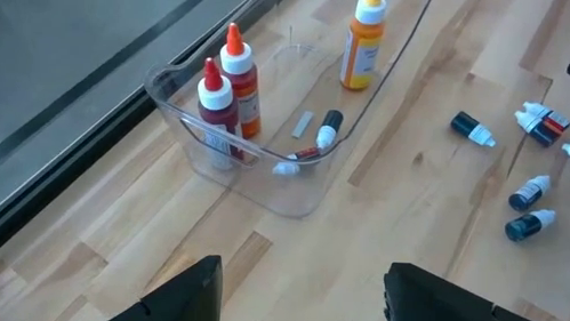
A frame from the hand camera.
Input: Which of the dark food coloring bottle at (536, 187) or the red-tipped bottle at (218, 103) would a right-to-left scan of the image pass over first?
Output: the dark food coloring bottle
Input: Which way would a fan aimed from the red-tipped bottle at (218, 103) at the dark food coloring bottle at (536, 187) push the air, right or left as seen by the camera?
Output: right
